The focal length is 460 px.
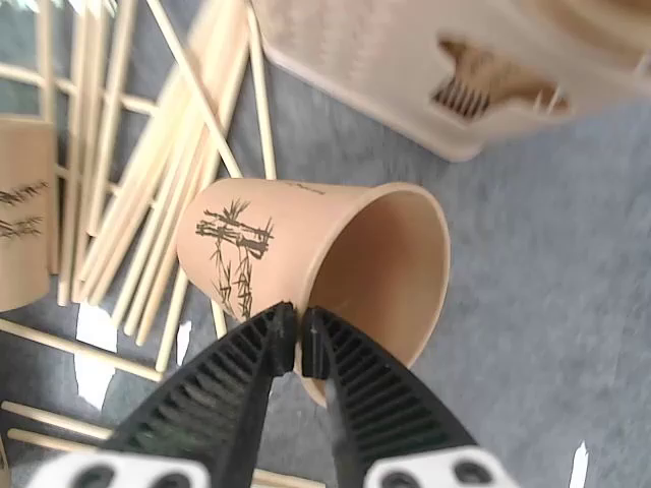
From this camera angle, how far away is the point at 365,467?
80 millimetres

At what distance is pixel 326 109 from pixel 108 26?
12.8 centimetres

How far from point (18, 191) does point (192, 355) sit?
0.126 meters

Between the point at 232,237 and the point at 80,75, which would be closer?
the point at 232,237

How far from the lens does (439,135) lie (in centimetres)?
25.7

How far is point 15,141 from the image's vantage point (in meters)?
0.203

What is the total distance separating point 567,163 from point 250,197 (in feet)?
0.660

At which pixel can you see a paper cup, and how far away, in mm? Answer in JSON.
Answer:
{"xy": [305, 254], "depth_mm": 140}

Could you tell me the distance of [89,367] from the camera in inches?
10.62

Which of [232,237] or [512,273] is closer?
[232,237]

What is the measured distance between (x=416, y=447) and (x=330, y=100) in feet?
0.720

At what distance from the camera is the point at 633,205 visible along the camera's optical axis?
28.5cm

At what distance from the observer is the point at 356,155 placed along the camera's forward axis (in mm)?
271

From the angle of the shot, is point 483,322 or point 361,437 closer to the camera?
point 361,437

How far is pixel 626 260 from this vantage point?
0.288 meters

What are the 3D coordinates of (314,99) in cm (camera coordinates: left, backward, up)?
(1.2, -26.6, 8.4)

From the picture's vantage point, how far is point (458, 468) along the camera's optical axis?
0.077 metres

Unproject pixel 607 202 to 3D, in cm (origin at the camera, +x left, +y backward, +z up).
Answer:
(-16.8, -28.4, 2.6)
